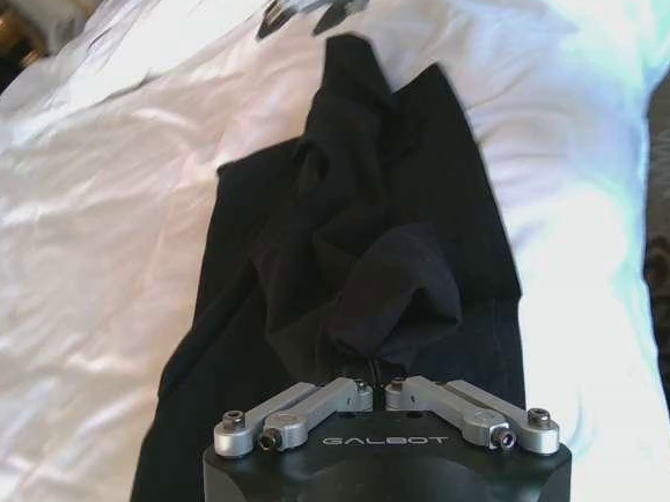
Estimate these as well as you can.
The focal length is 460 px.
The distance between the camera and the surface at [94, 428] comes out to 0.410 m.
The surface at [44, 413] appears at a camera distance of 0.480 m.
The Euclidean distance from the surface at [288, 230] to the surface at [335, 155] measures 0.106 m.
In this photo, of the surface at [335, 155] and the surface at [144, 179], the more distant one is the surface at [144, 179].
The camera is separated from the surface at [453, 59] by 0.492 m.
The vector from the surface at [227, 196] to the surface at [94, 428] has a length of 0.265 m.
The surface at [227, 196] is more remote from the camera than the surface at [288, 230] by 0.145 m.
